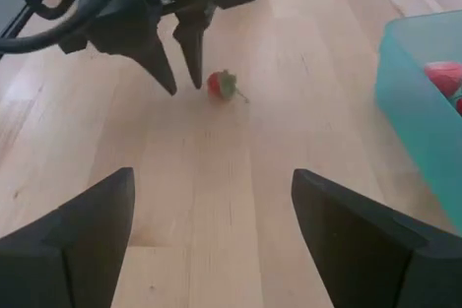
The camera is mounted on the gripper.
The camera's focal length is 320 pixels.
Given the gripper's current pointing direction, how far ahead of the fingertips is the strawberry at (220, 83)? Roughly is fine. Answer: Roughly 9 inches ahead of the tips.
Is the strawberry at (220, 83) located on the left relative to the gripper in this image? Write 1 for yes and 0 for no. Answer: 0
